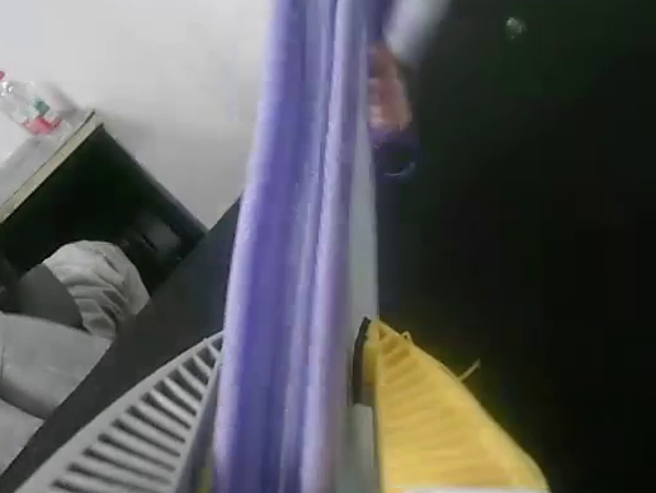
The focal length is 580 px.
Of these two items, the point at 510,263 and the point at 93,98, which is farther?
the point at 93,98

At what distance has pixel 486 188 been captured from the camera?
0.332m

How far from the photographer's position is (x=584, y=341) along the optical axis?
9.20 inches

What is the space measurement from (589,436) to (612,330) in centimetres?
4.4

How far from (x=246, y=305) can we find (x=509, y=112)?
11.97 inches

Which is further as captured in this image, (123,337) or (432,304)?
(123,337)

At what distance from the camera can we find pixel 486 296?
278 mm

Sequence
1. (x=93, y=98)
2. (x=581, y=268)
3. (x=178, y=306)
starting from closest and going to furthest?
(x=581, y=268), (x=178, y=306), (x=93, y=98)

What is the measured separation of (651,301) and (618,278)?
1.8 centimetres

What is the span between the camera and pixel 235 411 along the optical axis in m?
0.104

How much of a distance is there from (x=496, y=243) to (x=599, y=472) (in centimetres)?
12.6

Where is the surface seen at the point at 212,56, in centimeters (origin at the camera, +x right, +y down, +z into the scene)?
(-28.8, -47.3, 142.3)

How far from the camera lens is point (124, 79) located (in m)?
1.444

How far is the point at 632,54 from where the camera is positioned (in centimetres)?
33.6

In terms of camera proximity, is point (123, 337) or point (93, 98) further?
point (93, 98)

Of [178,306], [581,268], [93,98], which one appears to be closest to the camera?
[581,268]

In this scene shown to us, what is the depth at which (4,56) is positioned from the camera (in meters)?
1.365

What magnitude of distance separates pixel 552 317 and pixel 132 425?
0.202 meters

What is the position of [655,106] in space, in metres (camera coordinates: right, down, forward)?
(0.166, -0.071, 0.300)

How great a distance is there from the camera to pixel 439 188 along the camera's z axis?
14.13 inches

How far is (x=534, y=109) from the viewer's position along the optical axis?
35.5 centimetres

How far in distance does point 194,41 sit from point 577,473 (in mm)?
1382

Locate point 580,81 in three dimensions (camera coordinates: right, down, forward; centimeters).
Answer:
(14.9, -9.7, 34.8)
